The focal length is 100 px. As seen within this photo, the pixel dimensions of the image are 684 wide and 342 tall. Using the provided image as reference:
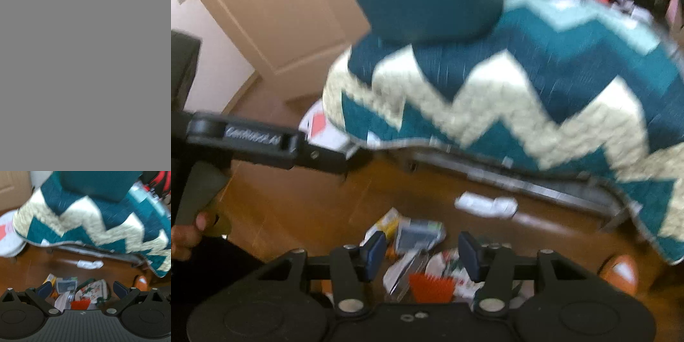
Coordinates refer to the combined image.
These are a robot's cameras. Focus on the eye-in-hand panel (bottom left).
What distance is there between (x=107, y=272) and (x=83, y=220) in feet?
1.39

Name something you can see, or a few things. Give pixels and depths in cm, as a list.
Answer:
- wooden floor [18,271]: 48.0 cm

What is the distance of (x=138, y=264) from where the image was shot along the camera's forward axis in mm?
570

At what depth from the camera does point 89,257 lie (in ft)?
1.98

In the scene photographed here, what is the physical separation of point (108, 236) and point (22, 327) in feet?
1.01

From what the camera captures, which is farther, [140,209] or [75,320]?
[140,209]

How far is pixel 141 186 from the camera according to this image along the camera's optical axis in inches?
14.58

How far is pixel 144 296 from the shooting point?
2.98 inches

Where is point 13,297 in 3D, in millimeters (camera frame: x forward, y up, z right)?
(65, -37, -64)

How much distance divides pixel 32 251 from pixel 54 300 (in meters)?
0.32

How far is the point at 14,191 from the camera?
467mm

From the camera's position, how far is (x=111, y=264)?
0.62 m

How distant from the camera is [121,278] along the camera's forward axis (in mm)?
600

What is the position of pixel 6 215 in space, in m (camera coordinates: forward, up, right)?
(0.389, 0.237, -0.446)

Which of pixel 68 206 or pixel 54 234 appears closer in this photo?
pixel 68 206

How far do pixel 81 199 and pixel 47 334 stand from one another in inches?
10.56

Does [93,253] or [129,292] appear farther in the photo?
[93,253]

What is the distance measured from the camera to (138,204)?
29.5cm
